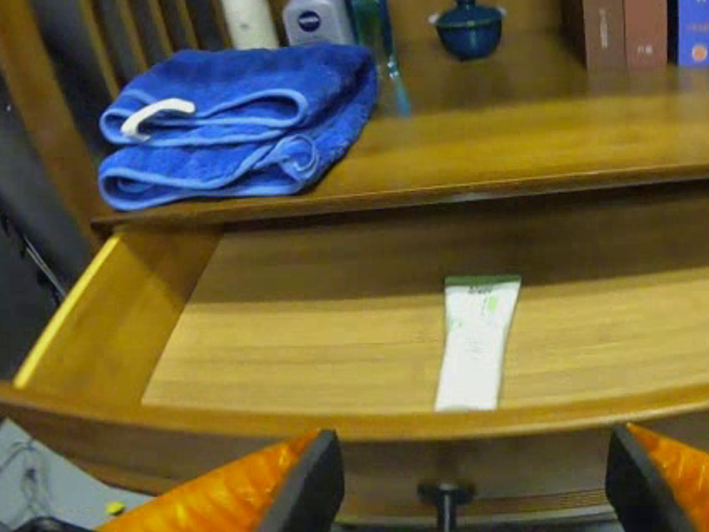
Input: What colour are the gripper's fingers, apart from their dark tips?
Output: Orange
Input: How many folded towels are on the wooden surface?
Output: Just one
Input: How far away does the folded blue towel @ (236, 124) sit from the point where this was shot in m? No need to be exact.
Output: 0.35 m
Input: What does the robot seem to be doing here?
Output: It seems to be working at an open drawer with a tube inside.
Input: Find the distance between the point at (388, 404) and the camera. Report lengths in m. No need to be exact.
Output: 0.34 m
